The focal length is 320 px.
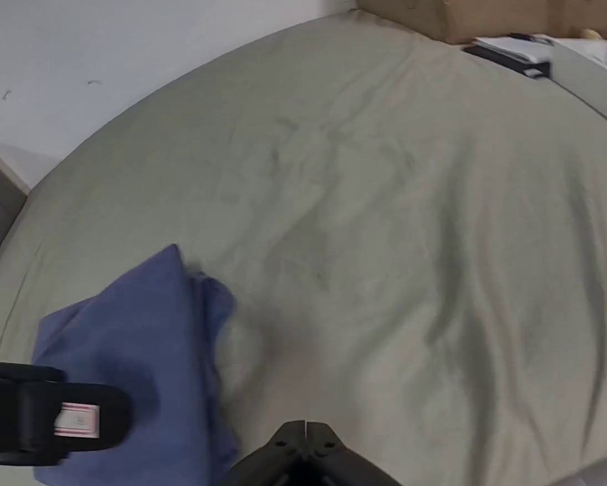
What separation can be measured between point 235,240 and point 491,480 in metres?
0.28

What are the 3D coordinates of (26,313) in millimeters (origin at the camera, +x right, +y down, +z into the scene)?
(-475, 99, 394)

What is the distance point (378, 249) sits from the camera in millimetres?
243

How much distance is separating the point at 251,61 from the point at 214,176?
503mm

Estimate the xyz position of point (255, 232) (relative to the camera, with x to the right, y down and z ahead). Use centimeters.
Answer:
(-4.6, -1.1, 29.9)

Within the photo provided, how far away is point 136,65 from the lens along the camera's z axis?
0.90m

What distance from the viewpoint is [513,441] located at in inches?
5.05

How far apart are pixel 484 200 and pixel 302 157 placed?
0.653ft

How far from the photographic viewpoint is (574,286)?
16.9 centimetres

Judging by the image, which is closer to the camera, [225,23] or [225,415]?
[225,415]

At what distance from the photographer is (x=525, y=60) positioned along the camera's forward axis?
1.189 feet

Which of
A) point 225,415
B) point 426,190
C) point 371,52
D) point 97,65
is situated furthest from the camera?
point 97,65

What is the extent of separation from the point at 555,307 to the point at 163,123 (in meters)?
0.74

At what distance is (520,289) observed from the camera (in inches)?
7.23

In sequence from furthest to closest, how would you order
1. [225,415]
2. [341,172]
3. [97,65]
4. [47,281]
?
[97,65]
[47,281]
[341,172]
[225,415]

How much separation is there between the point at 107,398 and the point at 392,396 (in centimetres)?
16.2

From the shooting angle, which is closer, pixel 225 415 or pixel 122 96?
pixel 225 415

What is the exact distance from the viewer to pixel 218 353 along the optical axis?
0.23 m

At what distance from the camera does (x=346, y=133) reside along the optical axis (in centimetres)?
35.9

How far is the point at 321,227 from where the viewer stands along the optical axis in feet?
0.91

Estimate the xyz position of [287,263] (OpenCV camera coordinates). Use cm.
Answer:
(-1.3, 1.7, 26.3)

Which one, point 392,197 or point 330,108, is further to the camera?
point 330,108

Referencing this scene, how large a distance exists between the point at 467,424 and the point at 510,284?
10.0 cm
